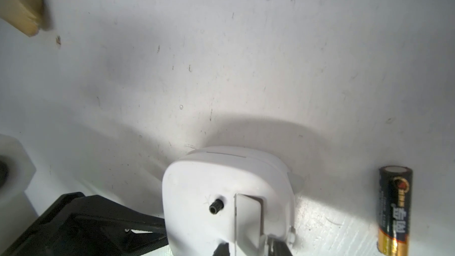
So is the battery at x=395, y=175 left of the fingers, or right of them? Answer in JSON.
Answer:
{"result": "right"}
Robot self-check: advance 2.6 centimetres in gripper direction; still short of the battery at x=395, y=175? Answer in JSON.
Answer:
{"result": false}
